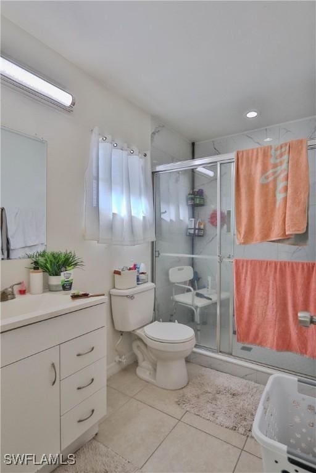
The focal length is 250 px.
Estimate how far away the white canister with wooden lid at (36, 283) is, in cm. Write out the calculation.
Endpoints: (36, 269), (36, 294)
True size ≈ 14.7 cm
Size in the image = 294 - 269 = 25 px
Depth = focal length × true size / size in the image = 250 × 14.7 / 25 = 147.0 cm
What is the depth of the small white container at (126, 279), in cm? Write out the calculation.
Endpoints: (113, 279), (136, 279)
True size ≈ 19.2 cm
Size in the image = 136 - 113 = 23 px
Depth = focal length × true size / size in the image = 250 × 19.2 / 23 = 208.7 cm
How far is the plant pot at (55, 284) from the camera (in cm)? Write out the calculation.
Endpoints: (54, 275), (54, 291)
True size ≈ 9.8 cm
Size in the image = 291 - 275 = 16 px
Depth = focal length × true size / size in the image = 250 × 9.8 / 16 = 153.1 cm
